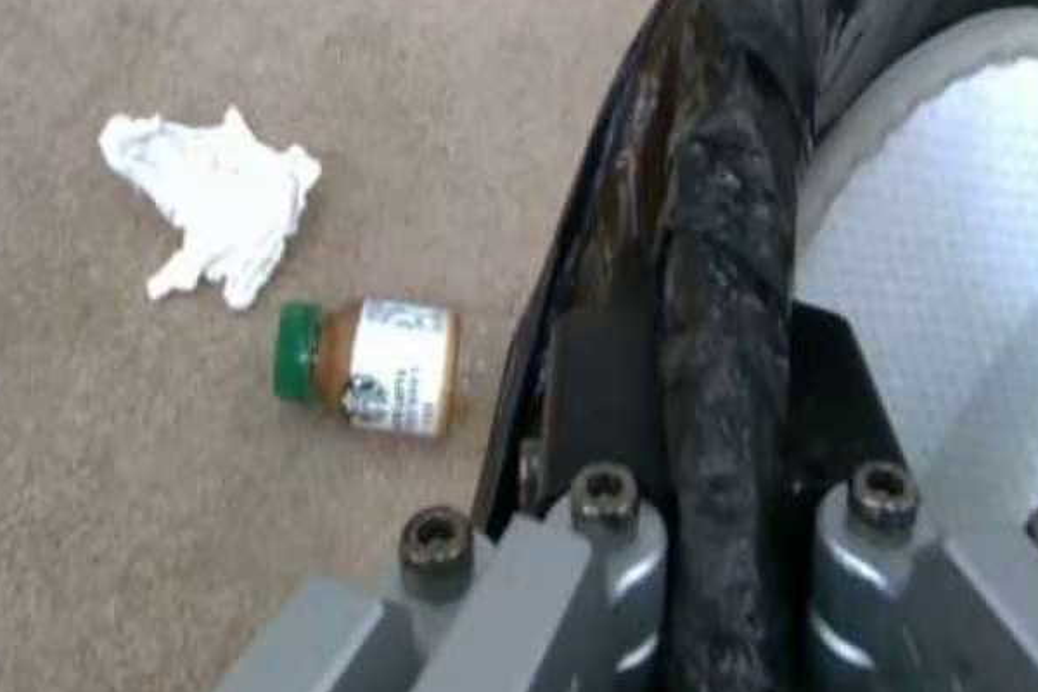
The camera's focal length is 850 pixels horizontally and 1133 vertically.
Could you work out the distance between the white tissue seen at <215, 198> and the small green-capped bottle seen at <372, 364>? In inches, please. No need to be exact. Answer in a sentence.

The segment joining the white tissue seen at <215, 198> and the small green-capped bottle seen at <372, 364> has a length of 5 in.

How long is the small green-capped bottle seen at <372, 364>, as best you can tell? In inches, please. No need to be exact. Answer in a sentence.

Taking its longest dimension, the small green-capped bottle seen at <372, 364> measures about 4 in.

